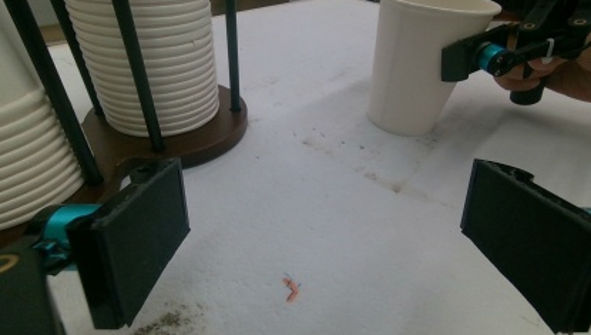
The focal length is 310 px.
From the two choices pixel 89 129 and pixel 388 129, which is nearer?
pixel 89 129

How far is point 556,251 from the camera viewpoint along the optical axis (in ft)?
0.208

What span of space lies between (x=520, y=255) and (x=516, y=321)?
81mm

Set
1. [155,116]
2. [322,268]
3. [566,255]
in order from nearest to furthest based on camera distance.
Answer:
[566,255] → [322,268] → [155,116]

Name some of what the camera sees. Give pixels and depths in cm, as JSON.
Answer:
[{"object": "cup", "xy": [413, 67], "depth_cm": 20.2}, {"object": "red scrap", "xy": [292, 290], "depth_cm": 13.3}]

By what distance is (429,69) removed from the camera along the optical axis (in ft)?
0.657

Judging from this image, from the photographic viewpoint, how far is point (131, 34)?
0.139 metres

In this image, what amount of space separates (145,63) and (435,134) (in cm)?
20.6

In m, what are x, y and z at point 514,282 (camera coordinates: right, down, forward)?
(0.054, 0.028, 0.075)

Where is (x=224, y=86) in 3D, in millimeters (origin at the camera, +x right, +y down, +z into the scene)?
(-59, -67, 256)

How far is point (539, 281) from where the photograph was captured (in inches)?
2.67

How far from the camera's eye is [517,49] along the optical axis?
186 mm

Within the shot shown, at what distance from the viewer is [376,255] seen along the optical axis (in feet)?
0.491

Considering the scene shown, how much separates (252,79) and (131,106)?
139 millimetres

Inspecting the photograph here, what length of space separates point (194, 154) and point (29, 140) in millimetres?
77

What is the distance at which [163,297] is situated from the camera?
0.413 ft

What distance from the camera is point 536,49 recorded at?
17.7 cm

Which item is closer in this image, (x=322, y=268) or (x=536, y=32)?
(x=322, y=268)
